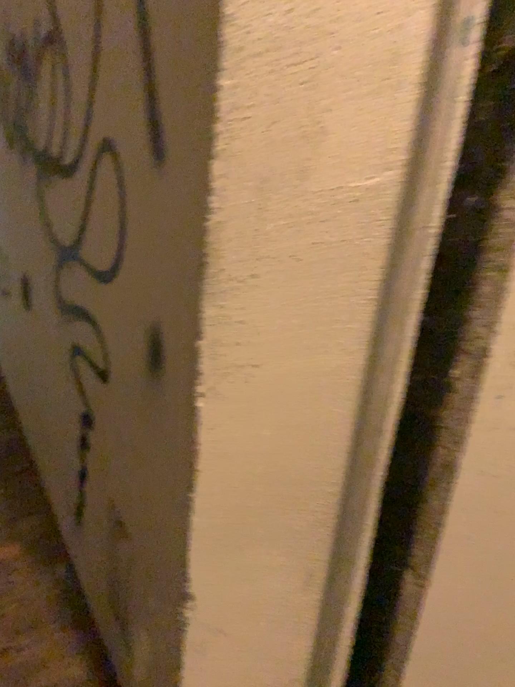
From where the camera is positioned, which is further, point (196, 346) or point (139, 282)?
point (139, 282)

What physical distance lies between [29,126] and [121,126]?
779mm

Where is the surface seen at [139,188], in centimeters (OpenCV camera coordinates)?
(-18, -23, 89)

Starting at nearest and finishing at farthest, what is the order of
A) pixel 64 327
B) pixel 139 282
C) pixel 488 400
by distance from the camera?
1. pixel 488 400
2. pixel 139 282
3. pixel 64 327

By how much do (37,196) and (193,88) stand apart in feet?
3.93

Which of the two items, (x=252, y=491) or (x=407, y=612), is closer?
(x=252, y=491)

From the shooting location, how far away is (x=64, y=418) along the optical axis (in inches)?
78.0

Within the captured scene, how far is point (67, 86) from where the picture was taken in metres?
1.42

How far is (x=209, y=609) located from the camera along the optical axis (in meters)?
0.89

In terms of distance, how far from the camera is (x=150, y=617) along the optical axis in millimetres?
1051

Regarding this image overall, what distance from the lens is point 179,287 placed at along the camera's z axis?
32.0 inches

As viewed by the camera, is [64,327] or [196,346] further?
[64,327]

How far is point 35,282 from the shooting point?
2.10 m

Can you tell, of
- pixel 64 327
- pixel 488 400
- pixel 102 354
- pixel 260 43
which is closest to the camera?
pixel 260 43

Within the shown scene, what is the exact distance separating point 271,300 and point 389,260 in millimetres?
173

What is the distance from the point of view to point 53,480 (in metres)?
2.02

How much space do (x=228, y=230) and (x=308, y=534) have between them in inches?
19.0

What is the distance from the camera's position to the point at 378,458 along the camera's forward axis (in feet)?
2.74

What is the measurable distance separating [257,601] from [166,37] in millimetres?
826

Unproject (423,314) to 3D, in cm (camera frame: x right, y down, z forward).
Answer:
(23, -3, 80)

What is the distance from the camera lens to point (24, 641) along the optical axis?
1.40 metres

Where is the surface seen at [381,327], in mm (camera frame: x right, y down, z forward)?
(171, -12, 789)

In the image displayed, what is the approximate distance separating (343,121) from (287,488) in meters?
0.50
